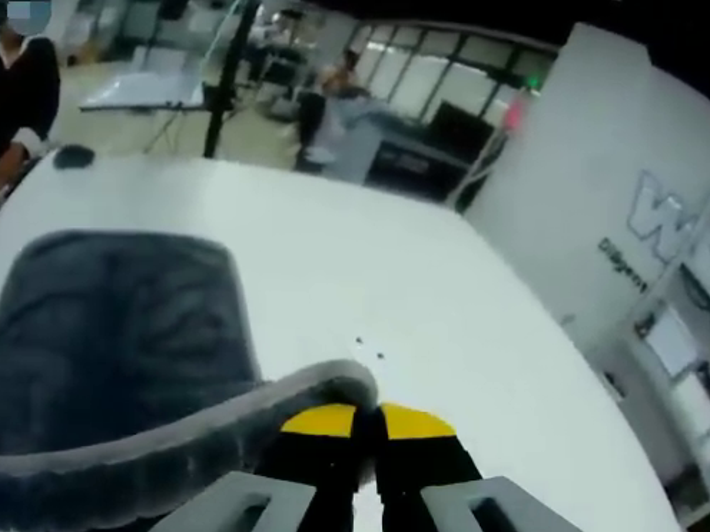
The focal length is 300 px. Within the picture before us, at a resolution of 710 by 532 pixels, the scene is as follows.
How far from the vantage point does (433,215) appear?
0.856 meters

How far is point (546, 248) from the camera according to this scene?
2.120m

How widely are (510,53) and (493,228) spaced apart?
242.0 centimetres

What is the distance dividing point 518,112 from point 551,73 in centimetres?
54.4

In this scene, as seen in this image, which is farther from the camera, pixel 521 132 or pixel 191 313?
pixel 521 132

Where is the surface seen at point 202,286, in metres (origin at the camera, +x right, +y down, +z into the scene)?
(-0.181, 0.025, 0.329)

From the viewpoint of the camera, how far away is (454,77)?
348.3cm

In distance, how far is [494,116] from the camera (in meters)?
3.052

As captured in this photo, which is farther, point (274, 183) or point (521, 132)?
point (521, 132)

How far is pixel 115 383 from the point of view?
0.643 feet

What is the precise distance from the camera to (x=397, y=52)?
4.371m

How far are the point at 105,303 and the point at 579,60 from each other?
10.115 feet

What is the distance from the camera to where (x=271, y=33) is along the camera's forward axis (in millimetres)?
3278

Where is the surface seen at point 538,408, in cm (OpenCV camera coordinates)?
(30.2, 23.6, 39.4)

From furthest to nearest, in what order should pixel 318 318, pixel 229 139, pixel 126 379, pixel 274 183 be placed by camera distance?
pixel 229 139
pixel 274 183
pixel 318 318
pixel 126 379

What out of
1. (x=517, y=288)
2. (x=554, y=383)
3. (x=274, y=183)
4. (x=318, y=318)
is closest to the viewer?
(x=318, y=318)

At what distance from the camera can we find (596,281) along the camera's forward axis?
69.42 inches

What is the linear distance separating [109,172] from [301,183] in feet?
1.389

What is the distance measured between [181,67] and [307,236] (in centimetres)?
46.2

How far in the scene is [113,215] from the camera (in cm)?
34.5

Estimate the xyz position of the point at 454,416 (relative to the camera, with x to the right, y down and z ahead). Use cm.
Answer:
(12.3, 18.9, 33.2)

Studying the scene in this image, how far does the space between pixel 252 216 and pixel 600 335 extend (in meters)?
2.415

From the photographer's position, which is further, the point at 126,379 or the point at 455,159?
the point at 455,159
